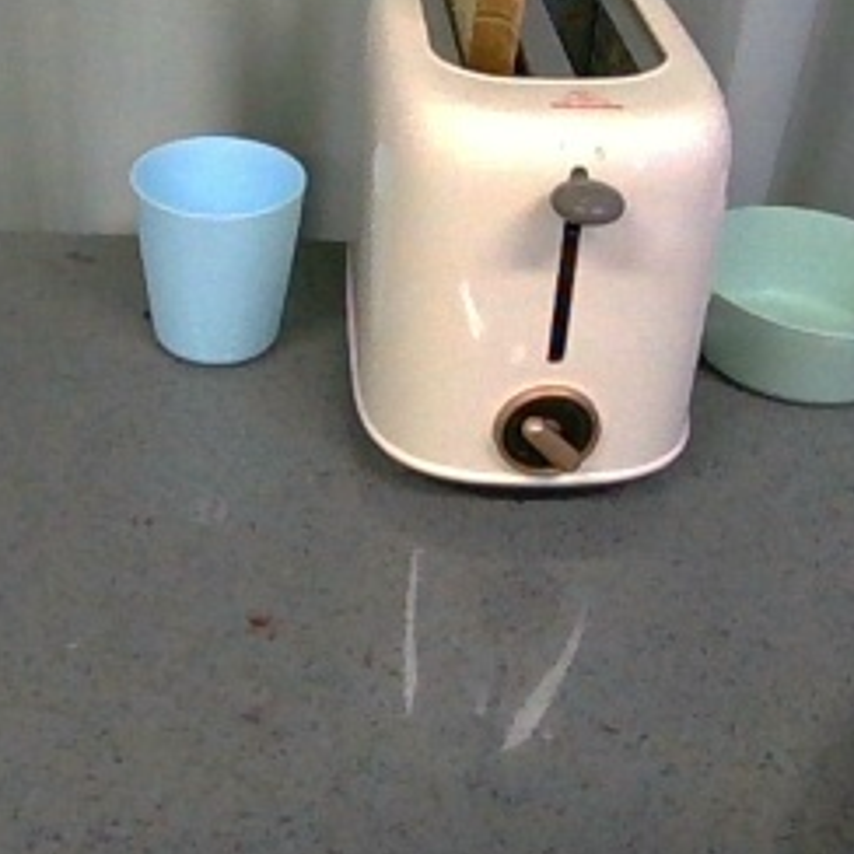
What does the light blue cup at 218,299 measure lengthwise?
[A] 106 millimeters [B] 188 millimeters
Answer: A
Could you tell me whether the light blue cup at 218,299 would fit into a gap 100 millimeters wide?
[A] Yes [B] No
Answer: A
